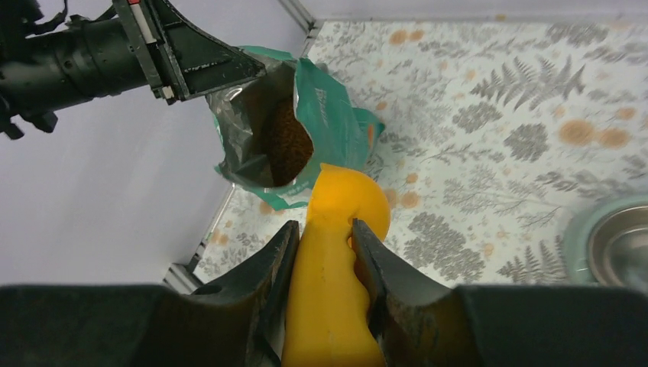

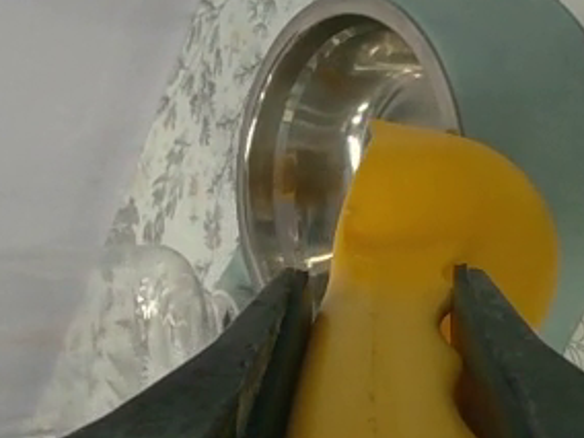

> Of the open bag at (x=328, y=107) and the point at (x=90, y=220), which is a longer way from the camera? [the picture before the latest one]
point at (x=90, y=220)
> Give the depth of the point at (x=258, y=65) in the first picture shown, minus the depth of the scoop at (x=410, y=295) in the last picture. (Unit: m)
0.178
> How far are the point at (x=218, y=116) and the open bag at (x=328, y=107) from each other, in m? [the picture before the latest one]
0.112
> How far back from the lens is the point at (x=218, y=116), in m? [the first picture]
0.332
